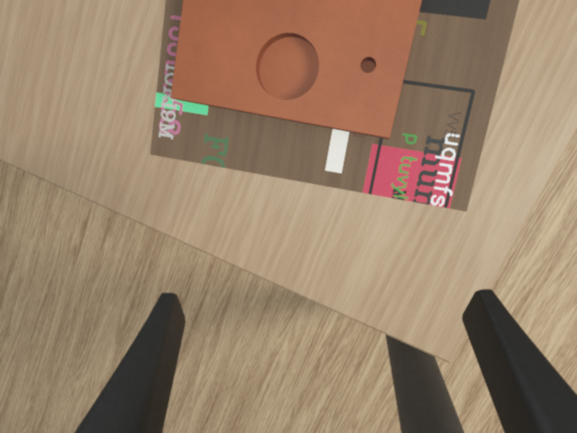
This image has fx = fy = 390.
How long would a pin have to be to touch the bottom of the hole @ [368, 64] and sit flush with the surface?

0.011 meters

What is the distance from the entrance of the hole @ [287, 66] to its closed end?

0.010 meters

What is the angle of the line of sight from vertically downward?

13°

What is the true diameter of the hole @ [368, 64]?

0.011 meters

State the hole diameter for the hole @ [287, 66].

0.047 meters

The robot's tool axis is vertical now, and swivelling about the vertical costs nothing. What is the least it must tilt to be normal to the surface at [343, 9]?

0°

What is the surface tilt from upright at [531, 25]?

90°

